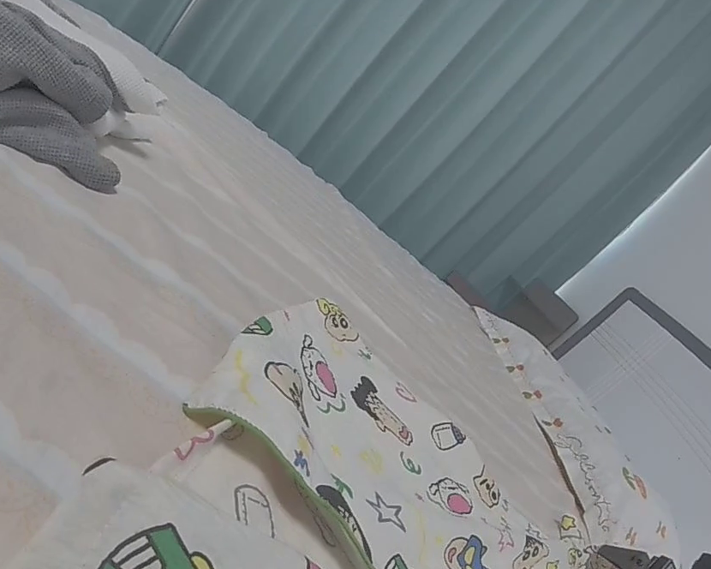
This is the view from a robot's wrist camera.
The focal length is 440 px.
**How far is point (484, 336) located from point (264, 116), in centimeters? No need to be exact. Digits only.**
96

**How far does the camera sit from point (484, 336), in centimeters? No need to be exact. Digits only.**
111

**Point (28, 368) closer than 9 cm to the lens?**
no

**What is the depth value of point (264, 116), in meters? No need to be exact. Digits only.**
1.43

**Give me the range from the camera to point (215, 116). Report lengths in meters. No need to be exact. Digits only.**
0.87

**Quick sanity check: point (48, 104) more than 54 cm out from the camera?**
no

